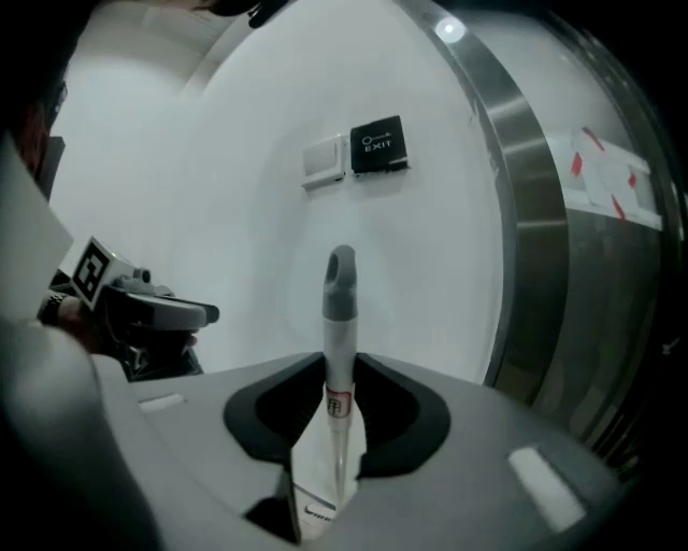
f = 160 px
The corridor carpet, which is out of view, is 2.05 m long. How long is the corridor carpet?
2.05 m
How far from the camera would you say the white wall plate at column 325, row 163 is? Reply in plain English.
From the lens, the white wall plate at column 325, row 163 is about 10.3 inches away.
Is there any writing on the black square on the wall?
Yes, it says EXIT.
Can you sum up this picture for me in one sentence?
A gripper holds a slim white and grey pen-like object upright in front of a white wall with a switch and a black EXIT plate.
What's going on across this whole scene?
Seen through a wide fisheye lens, a gripper with black-tipped jaws holds a pen-like object near a white wall that has a white switch and a black plate reading EXIT. On the left, a hand holds another device with a black-and-white square marker on it. On the right there is a shiny metal frame beside a glass panel, with paper and red strips visible on it.
